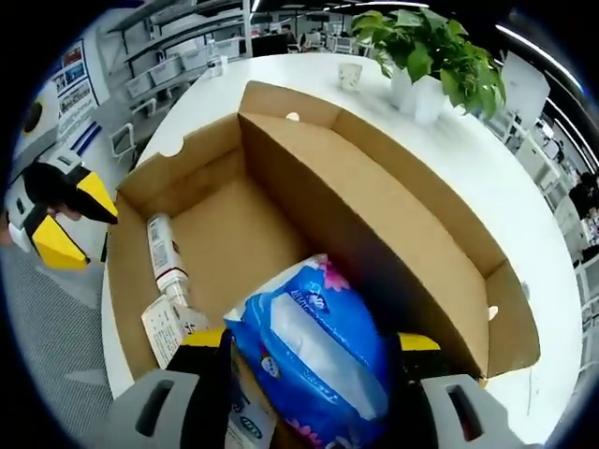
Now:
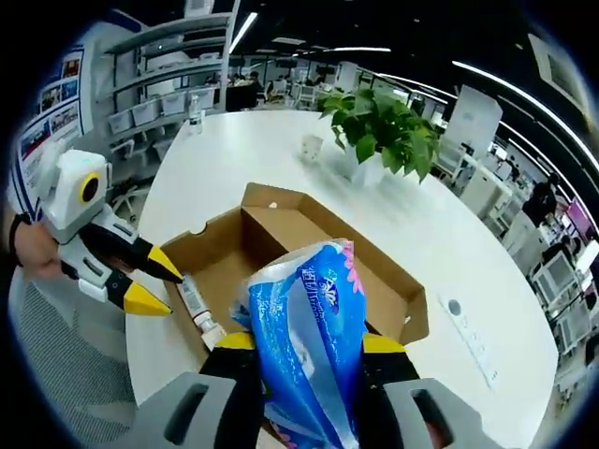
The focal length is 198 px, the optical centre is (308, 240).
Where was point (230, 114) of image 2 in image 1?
[257, 58]
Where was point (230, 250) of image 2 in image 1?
[230, 179]
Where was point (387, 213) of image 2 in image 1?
[448, 153]
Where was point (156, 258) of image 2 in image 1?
[88, 188]
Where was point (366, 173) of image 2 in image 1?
[419, 104]
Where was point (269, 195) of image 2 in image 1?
[284, 100]
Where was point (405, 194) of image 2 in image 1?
[465, 140]
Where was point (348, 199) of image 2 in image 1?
[399, 129]
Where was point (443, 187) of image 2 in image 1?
[499, 142]
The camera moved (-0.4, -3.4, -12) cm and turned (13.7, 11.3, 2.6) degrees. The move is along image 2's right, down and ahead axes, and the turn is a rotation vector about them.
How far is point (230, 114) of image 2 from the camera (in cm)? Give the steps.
In image 1: (257, 58)
Lens distortion: too large to triangulate
Depth ≈ 110.4 cm
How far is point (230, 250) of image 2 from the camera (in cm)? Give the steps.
In image 1: (230, 179)
Lens distortion: too large to triangulate
Depth ≈ 33.0 cm
